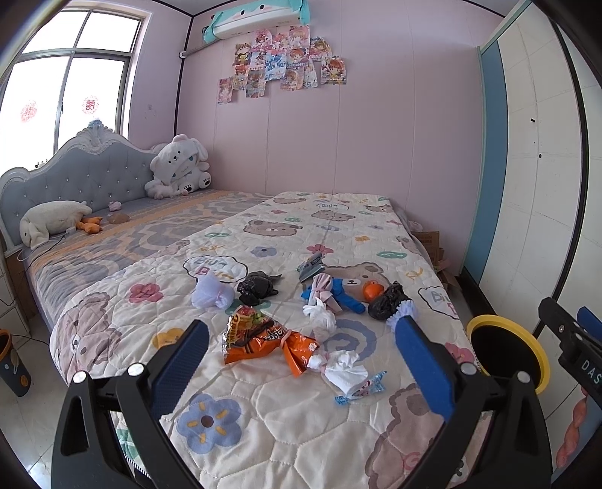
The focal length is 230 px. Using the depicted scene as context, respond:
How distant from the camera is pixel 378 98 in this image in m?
1.416

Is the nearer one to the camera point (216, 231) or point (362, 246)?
point (362, 246)

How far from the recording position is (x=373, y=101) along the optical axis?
144.1cm

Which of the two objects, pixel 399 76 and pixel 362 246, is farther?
pixel 399 76

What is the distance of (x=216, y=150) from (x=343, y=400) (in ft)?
7.634

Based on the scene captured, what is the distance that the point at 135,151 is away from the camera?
1545 mm

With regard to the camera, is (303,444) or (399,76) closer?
(303,444)

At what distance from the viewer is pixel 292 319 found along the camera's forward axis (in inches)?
16.06

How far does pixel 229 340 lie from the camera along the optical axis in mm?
275

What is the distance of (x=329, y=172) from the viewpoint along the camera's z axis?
5.833 ft

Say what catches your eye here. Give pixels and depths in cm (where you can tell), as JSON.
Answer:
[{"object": "bed", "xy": [286, 433], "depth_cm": 19.3}, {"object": "headboard", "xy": [87, 173]}, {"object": "quilt", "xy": [339, 233], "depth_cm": 92.0}, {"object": "orange snack wrapper", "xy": [260, 339], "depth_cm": 28.8}, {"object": "glove", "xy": [348, 297], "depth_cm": 44.4}]

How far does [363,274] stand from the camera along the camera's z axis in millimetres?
572

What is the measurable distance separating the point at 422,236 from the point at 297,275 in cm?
127.6

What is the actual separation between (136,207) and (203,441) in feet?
6.018

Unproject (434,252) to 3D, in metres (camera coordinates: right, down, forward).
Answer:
(0.975, -0.021, 1.486)

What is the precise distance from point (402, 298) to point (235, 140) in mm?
2083

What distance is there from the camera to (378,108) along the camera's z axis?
145.2 centimetres

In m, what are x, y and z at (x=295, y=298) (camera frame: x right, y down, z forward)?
(-0.012, 0.088, 0.472)
